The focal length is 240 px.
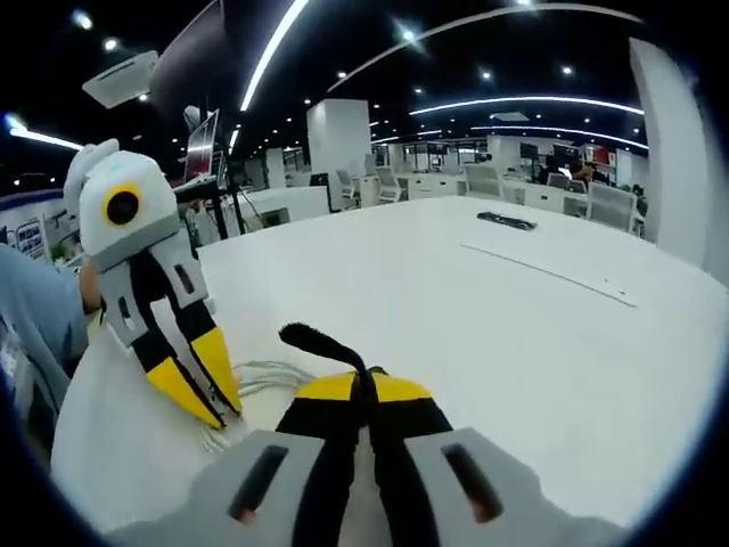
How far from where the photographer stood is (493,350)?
150 mm

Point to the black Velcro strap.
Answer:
[310,339]

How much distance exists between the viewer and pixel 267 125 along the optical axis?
14.984 feet

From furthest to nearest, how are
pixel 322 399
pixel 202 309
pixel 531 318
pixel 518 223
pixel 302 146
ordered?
1. pixel 302 146
2. pixel 518 223
3. pixel 531 318
4. pixel 202 309
5. pixel 322 399

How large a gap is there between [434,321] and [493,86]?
5.04 meters

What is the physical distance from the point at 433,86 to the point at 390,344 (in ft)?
16.83

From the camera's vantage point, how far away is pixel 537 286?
21.8 centimetres

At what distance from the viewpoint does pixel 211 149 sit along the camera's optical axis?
1.952 ft

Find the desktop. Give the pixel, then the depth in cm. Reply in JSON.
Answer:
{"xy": [513, 342], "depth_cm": 15.2}

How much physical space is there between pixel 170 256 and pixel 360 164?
4.92m

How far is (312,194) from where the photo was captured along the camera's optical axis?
203.3 cm

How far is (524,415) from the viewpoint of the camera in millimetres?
97

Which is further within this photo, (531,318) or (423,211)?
(423,211)

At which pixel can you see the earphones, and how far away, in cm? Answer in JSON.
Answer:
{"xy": [275, 384], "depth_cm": 13.8}

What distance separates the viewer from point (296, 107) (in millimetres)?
4310

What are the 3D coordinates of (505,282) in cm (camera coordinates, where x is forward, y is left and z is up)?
(23.7, -16.0, -1.3)

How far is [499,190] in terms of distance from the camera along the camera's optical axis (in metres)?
1.81

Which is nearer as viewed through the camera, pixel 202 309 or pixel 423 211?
pixel 202 309

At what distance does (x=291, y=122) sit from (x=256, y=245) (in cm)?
565.6

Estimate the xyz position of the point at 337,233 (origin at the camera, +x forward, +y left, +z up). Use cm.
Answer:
(48.0, 5.2, 7.7)
